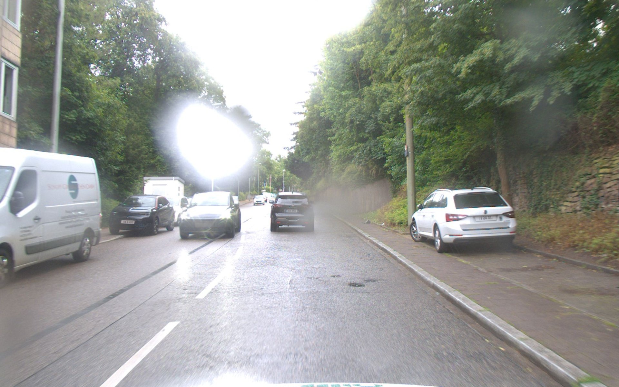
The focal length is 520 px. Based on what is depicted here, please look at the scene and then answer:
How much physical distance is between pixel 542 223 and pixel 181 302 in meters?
9.19

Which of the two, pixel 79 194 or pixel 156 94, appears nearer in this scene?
pixel 79 194

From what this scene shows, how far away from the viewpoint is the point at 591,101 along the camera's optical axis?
12043mm

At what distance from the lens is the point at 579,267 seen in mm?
9564

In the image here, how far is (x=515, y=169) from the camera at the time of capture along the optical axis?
16.9 metres

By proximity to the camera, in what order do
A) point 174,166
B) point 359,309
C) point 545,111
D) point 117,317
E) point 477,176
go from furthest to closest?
point 174,166 → point 477,176 → point 545,111 → point 359,309 → point 117,317

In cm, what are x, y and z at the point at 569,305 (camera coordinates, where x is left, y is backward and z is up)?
(-321, -655, -139)

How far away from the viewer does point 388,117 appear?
32224 mm

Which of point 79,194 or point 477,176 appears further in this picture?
point 477,176

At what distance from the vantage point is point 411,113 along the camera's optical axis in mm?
16749

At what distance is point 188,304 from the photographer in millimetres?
7418

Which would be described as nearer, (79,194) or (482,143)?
(79,194)

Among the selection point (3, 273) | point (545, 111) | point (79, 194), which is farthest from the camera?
point (545, 111)

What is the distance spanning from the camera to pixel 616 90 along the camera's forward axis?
11.2 m

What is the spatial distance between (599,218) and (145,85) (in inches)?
2137

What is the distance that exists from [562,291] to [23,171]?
9.38 m

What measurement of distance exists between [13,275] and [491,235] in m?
9.70

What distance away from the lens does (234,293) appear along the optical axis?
8.21 metres

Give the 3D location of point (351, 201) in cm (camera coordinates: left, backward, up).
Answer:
(-279, -3904, -76)

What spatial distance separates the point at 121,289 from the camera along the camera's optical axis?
8.76 m

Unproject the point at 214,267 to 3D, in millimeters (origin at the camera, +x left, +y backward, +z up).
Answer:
(2130, -11041, -1557)

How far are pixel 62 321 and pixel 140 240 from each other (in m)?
12.6

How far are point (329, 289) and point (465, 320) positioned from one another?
261cm
